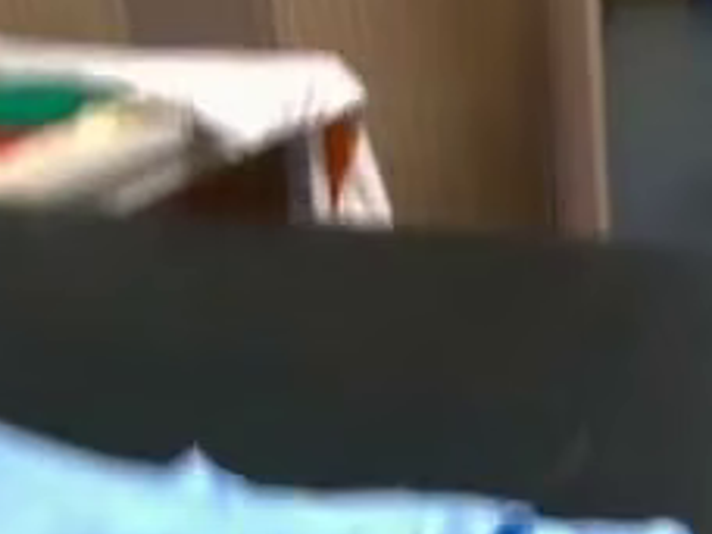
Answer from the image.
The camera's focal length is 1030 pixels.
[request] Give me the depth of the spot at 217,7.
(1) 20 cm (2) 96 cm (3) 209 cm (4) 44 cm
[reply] 3
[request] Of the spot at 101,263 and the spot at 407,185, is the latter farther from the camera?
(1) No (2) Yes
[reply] 2
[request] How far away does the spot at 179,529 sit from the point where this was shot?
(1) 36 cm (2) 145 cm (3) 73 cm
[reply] 1
